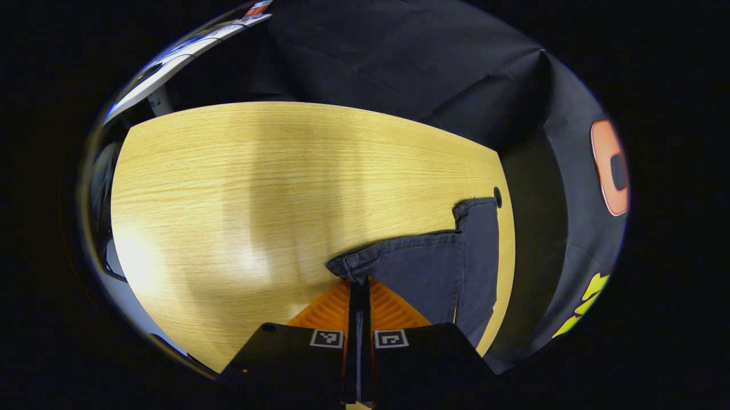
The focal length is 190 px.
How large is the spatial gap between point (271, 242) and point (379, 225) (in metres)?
0.100

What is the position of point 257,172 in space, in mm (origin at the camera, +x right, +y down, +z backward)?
(-83, -31, -123)

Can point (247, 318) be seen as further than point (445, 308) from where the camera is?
No

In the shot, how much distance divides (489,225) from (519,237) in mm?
279

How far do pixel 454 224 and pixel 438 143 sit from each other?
140 mm

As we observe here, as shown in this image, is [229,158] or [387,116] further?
[387,116]

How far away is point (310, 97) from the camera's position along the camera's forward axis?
0.527 metres

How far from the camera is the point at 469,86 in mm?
358

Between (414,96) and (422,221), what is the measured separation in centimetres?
49.4

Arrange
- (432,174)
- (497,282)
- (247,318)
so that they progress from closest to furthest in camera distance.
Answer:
(247,318), (432,174), (497,282)

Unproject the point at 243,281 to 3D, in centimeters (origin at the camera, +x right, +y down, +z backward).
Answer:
(-9.2, 6.4, -10.6)

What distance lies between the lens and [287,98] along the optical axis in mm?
565

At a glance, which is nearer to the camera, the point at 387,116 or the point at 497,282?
the point at 387,116

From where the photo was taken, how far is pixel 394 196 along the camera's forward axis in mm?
189

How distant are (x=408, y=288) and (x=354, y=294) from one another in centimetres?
8.5

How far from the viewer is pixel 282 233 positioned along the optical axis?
0.129m

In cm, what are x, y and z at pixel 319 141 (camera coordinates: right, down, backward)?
(-4.1, -6.8, -15.2)

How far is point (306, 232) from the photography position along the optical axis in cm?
13.9

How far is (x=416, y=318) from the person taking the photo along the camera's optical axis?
82 millimetres

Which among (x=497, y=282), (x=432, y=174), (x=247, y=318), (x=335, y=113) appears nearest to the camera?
(x=247, y=318)

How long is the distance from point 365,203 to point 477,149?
0.332 meters

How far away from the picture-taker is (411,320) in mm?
80

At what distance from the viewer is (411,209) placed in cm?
19.9
